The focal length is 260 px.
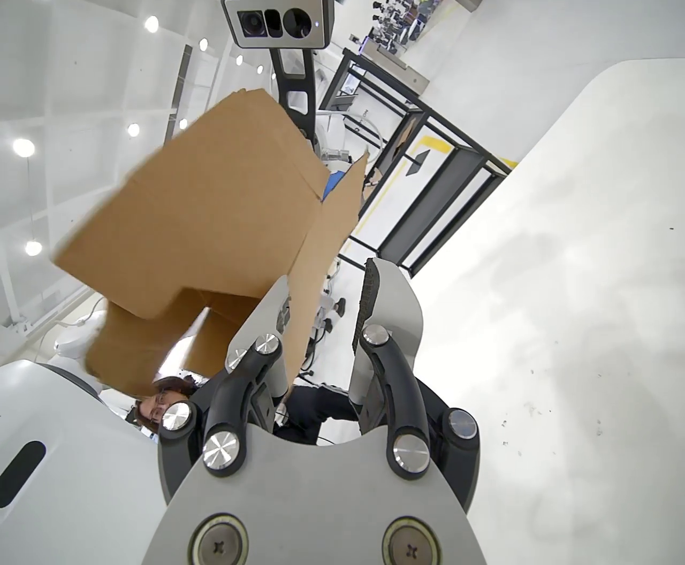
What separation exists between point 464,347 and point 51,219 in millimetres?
4905

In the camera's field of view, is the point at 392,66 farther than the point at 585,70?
Yes

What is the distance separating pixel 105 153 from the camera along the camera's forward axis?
3461 millimetres

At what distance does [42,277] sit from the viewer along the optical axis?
3.528 meters

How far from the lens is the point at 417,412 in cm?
6.6

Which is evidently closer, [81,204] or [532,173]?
[532,173]

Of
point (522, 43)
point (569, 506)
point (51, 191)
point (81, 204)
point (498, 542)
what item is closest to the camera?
point (569, 506)

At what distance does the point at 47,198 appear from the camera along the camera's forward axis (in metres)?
3.079

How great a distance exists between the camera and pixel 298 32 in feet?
0.502

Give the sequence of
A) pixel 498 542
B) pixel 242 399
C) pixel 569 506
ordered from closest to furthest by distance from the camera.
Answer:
1. pixel 242 399
2. pixel 569 506
3. pixel 498 542

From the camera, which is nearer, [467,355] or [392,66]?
[467,355]

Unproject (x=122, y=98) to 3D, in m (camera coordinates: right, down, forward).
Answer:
(-2.756, -2.400, 3.266)

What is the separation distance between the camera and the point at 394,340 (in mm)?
98

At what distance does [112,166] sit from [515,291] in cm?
505.8

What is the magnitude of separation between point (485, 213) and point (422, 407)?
50.9 centimetres

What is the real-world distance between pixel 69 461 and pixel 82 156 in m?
4.519

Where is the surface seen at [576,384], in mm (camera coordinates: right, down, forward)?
(244, 106, 237)

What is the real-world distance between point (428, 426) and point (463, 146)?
4.349ft

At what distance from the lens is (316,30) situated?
14.9 cm

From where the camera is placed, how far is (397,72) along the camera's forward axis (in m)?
3.166

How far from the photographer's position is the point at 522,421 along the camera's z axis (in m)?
0.270

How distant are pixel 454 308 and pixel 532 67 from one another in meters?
1.956

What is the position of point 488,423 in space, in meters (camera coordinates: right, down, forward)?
(0.194, 0.178, 0.304)
